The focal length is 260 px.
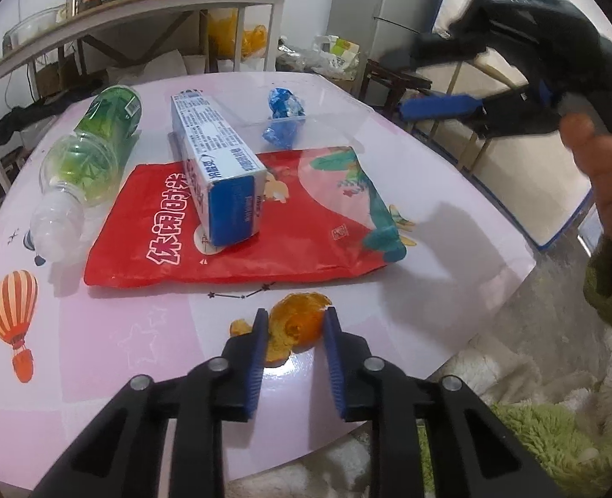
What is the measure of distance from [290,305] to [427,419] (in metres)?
0.09

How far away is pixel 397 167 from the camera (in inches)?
10.90

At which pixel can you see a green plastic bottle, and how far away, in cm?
[88, 161], 12.4 cm

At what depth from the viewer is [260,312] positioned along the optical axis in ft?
0.38

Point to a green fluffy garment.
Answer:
(550, 440)

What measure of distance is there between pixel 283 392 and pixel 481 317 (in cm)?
15.2

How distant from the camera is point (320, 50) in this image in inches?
67.02

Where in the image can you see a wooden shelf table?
(126, 6)

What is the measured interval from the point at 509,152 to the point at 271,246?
5.387 feet

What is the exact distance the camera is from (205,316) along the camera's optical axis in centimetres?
12.8

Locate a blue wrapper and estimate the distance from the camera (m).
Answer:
(283,114), 0.236 m

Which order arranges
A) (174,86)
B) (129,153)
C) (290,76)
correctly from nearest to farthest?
(129,153)
(174,86)
(290,76)

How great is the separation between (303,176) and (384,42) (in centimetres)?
186.2

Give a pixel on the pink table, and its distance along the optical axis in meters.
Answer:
[83,347], 0.097 meters

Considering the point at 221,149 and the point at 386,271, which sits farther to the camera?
the point at 386,271

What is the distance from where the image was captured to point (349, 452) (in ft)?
0.33

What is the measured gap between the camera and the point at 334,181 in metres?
0.20

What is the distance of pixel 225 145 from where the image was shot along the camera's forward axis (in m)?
0.15

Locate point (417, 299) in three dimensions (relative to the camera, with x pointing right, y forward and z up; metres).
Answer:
(0.075, 0.161, -0.033)

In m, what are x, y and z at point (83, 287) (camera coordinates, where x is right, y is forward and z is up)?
(-0.139, 0.119, -0.023)

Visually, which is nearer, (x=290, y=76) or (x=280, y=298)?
(x=280, y=298)

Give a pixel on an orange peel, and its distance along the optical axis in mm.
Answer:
[295, 324], 125 mm

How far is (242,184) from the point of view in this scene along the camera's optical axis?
5.07 inches
